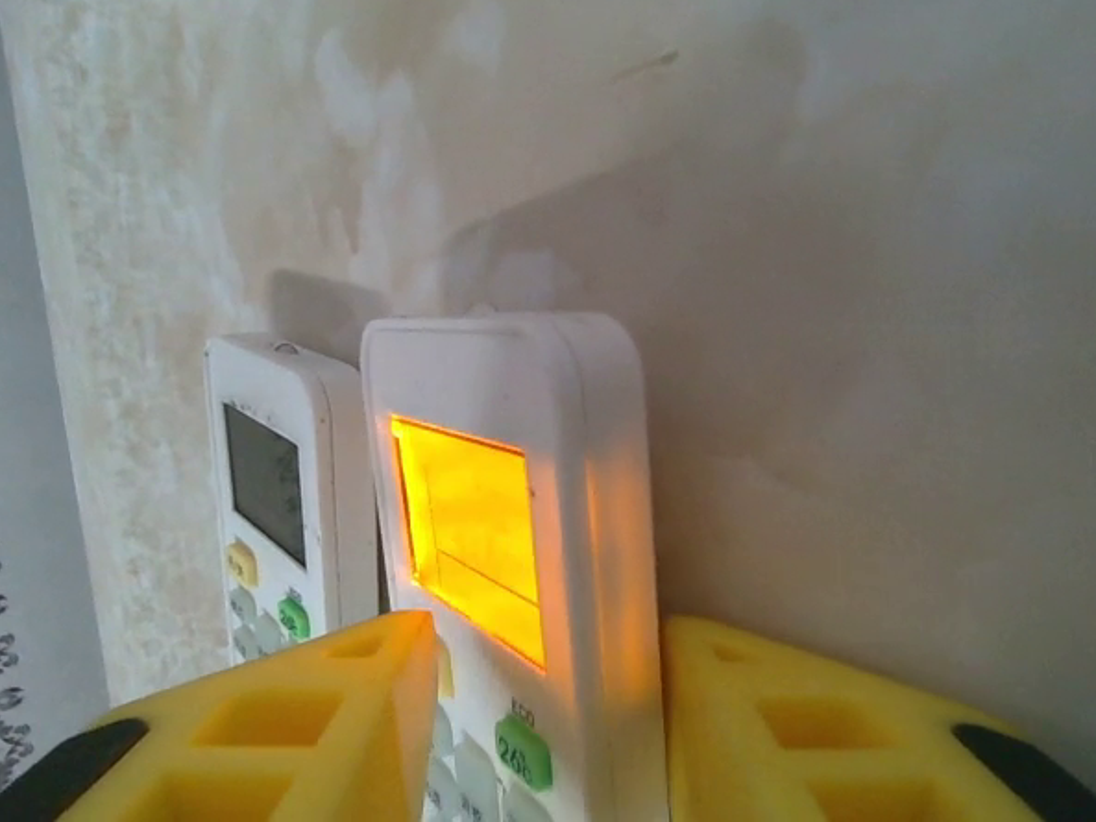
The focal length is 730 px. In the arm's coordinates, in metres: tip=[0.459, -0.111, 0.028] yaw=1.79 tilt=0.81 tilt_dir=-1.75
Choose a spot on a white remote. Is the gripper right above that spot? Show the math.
White remote: pixel (518, 490)
Going straight down, the gripper lands at: (548, 650)
Offset right in the image ≈ 0.001 m
Offset up in the image ≈ 0.023 m
Image right, in the arm's axes = (cos(yaw), sin(yaw)) = (cos(1.79), sin(1.79)) = (-0.217, 0.976)
Image up, in the arm's axes = (-sin(yaw), cos(yaw)) = (-0.976, -0.217)
Move = offset right × image right + offset up × image up = 0.001 × (-0.217, 0.976) + 0.023 × (-0.976, -0.217) = (-0.023, -0.004) m
Goal = tip + move = (0.459, -0.111) + (-0.023, -0.004) = (0.436, -0.115) m
Distance to move = √((-0.023)² + (-0.004)²) = 0.023 m
Lined up (within 0.02 m)? 0.023 ≥ 0.02, so no
